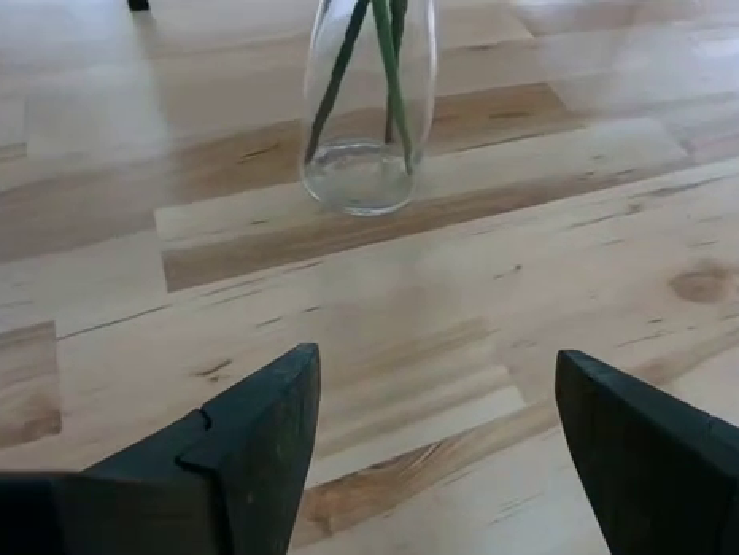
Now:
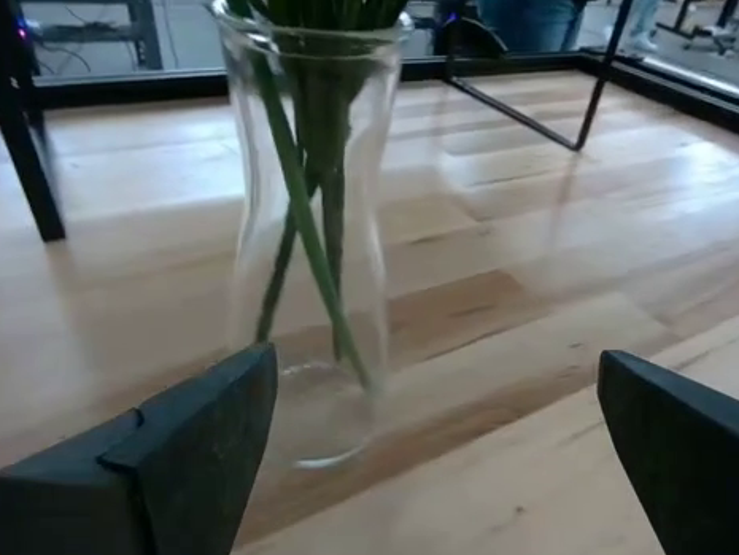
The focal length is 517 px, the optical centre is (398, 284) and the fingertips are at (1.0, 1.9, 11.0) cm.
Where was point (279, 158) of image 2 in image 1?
out of view
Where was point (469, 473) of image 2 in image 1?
[485, 236]
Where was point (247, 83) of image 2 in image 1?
out of view
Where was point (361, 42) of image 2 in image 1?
out of view
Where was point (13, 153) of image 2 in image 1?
out of view
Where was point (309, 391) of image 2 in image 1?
[362, 155]
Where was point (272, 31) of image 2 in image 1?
out of view
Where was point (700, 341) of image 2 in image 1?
[714, 168]
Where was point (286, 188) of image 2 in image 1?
out of view
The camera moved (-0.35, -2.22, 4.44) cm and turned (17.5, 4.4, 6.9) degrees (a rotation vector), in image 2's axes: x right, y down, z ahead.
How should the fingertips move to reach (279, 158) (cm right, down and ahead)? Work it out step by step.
Match in image 1: out of view, so can't triangulate
Estimated depth: about 13.3 cm
Right of the camera = (x - centre x) * depth / focal length = (279 - 398) * 13.3 / 517 = -3.1 cm
Down from the camera = (y - centre y) * depth / focal length = (158 - 284) * 13.3 / 517 = -3.2 cm
Offset = (right, down, depth) - fingertips = (-3.1, -3.2, 13.3) - (1.0, 1.9, 11.0) = (-4.1, -5.1, 2.3) cm
Between the fingers? no
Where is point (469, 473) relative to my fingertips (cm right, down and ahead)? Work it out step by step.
Match in image 1: (485, 236)
Lens distortion: small
Without the rotation = (485, 236) rotated by (-17.5, -4.4, -6.9) degrees = (449, 387)
Parallax in y = 387 - 473 = -86 px
Pixels from centre = 387 - 284 = 103 px
Depth = (focal length * move down - pixels from centre * move ahead) / parallax = (517 * (-2.22) - 103 * 4.44) / (-86) = (-1147.74 - 457.32) / (-86) = -1605.06 / (-86) = 18.7 cm
Right of the camera = (x - centre x) * depth / focal length = (469 - 398) * 18.7 / 517 = 2.6 cm
Down from the camera = (y - centre y) * depth / focal length = (473 - 284) * 18.7 / 517 = 6.8 cm
Offset = (right, down, depth) - fingertips = (2.6, 6.8, 18.7) - (1.0, 1.9, 11.0) = (1.6, 4.9, 7.7) cm
Between the fingers? no
